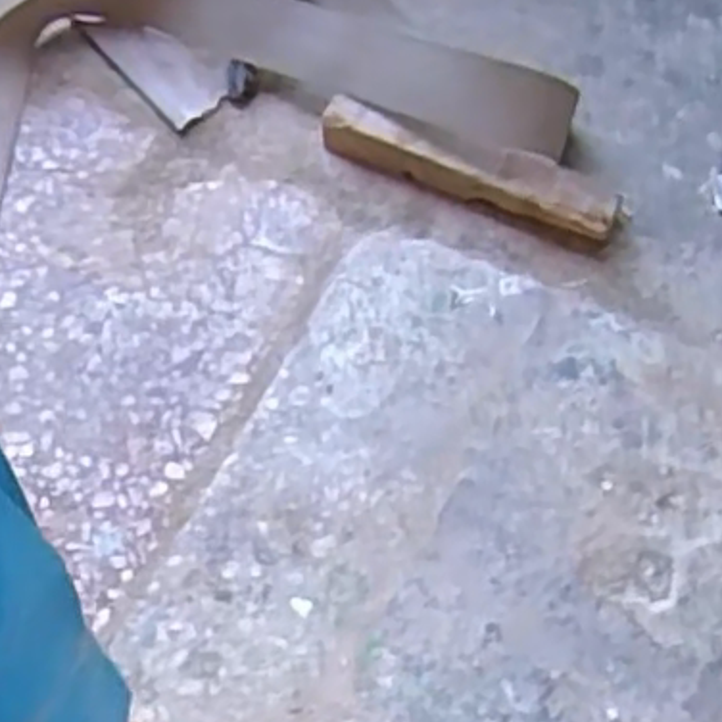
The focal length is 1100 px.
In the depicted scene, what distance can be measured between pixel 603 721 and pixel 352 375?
0.775 feet

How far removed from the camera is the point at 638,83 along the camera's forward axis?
0.74 meters

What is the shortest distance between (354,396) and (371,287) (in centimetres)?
7.3

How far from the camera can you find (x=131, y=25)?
2.532ft

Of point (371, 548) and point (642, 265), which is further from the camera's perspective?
point (642, 265)

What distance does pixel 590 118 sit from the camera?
2.392ft

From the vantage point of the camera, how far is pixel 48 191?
722mm

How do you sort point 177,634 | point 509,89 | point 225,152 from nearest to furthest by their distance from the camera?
point 177,634 → point 509,89 → point 225,152

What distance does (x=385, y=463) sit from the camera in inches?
24.80

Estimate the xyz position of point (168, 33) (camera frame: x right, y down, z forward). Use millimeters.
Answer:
(-135, -228, 769)

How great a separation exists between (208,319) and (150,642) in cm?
19.6

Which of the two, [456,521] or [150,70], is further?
[150,70]

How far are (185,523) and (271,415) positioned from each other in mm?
80

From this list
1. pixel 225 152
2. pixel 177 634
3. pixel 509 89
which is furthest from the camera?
pixel 225 152

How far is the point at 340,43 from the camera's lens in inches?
27.76

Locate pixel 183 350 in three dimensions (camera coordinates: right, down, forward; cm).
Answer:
(-10.7, -0.6, 66.4)

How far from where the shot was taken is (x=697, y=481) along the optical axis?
619 mm

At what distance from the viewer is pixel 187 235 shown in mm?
704

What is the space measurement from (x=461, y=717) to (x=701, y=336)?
26.6 cm

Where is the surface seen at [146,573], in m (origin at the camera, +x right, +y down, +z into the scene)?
(-0.118, 0.117, 0.605)

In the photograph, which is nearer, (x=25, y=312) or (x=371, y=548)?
(x=371, y=548)

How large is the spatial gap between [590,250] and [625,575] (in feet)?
0.68

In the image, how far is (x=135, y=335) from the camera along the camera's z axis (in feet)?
2.20
